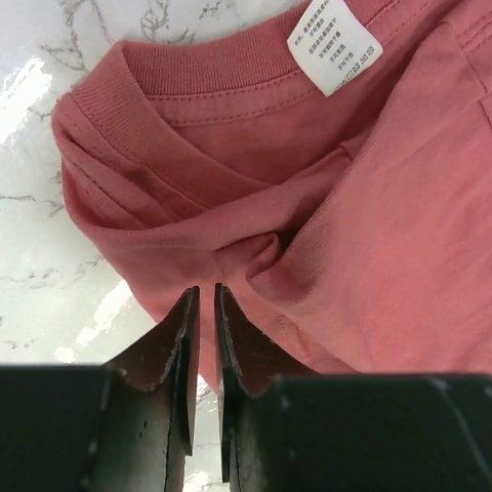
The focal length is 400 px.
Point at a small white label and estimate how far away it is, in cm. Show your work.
Location: (332, 48)
Edge pixels: (301, 68), (357, 20)
Size in pixels = √((357 − 301)² + (68 − 20)²) = 74 px
Real size ≈ 2.6 cm
Distance = focal length × real size ÷ size in pixels = 400 × 2.6 ÷ 74 = 14.1 cm
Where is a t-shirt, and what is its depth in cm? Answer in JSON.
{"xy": [360, 214], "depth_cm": 15.3}
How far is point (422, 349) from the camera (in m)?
0.218
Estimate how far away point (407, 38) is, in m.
0.149
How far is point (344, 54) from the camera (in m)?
0.143
